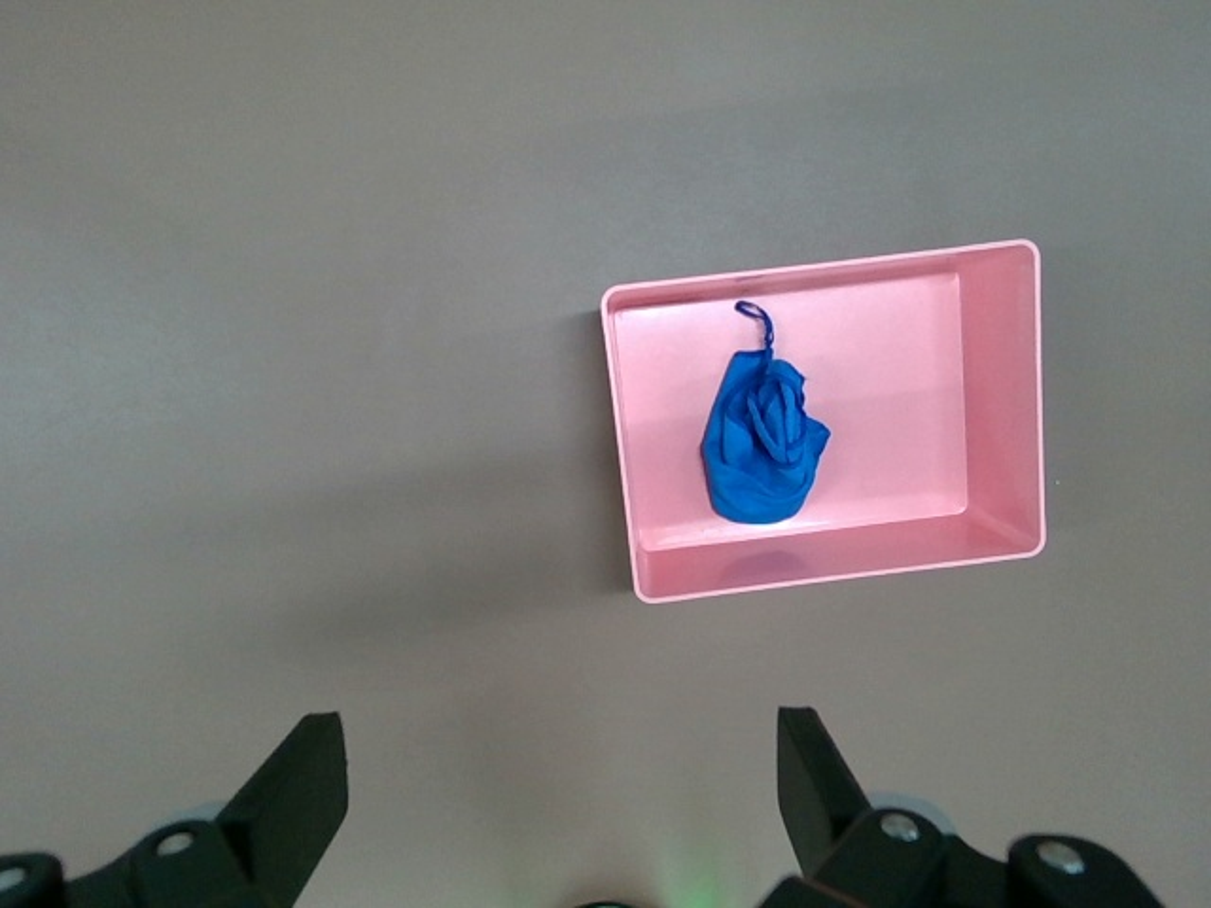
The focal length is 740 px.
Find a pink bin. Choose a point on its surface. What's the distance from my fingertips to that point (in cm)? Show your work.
Where the fingertips would meet: pixel (562, 723), depth: about 16.4 cm
Pink bin: pixel (914, 349), depth: about 63.3 cm
Forward = object depth - fingertip depth = 63.3 - 16.4 = 46.9 cm
Right of the fingertips: about 27.5 cm
Down from the fingertips: about -15.4 cm
Distance = sqrt(forward^2 + right^2 + down^2) = sqrt(46.9^2 + 27.5^2 + (-15.4)^2) = 56.5 cm
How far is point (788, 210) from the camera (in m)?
0.611
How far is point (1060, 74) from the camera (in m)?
0.593
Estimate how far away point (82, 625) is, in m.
0.669
